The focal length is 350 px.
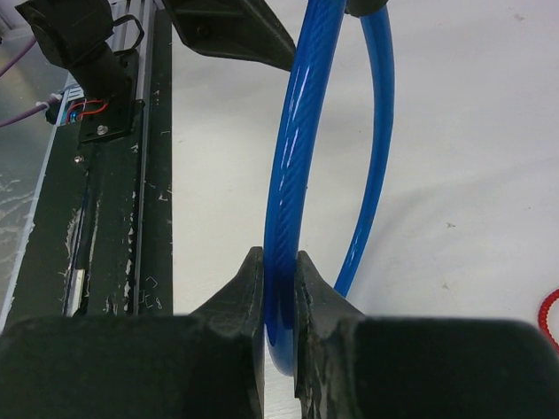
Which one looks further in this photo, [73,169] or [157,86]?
[157,86]

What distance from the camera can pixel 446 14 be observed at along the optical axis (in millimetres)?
505

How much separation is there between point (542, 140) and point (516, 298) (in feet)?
0.605

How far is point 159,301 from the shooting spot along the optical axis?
337 millimetres

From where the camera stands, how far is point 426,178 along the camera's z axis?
35.1 cm

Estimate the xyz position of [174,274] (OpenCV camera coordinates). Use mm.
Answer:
(-101, 63, 335)

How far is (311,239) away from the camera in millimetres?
332

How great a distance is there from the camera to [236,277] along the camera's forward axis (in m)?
0.109

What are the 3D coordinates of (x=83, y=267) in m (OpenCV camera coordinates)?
(-0.201, 0.059, 0.354)

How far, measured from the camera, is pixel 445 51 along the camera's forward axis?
45.9 centimetres

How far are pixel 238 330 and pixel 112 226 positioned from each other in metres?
0.360

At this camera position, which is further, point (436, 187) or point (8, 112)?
point (8, 112)

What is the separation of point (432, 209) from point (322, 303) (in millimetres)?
280

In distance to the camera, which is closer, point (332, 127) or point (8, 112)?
point (332, 127)

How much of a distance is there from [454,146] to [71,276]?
1.378 ft

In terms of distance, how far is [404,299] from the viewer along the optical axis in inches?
11.31

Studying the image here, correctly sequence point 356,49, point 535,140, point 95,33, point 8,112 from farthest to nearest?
point 8,112
point 356,49
point 95,33
point 535,140

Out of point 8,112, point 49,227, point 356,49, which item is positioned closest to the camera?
point 49,227

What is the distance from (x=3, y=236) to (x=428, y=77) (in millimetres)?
539

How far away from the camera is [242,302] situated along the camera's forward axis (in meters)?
0.088

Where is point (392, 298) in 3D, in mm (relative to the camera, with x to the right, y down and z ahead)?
(95, 75, 290)

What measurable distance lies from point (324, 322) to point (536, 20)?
58.9 cm

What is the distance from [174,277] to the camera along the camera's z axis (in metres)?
0.333
